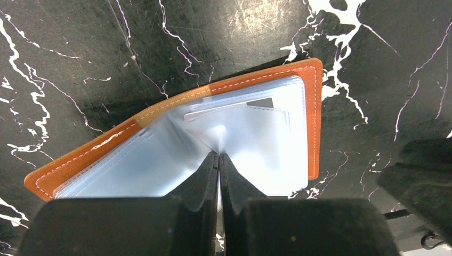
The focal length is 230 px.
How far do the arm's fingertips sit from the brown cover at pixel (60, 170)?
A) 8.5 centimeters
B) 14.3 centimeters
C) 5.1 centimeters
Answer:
A)
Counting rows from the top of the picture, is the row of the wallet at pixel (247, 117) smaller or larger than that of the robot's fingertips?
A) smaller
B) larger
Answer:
A)
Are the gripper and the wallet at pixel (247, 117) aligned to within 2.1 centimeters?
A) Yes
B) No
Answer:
B)
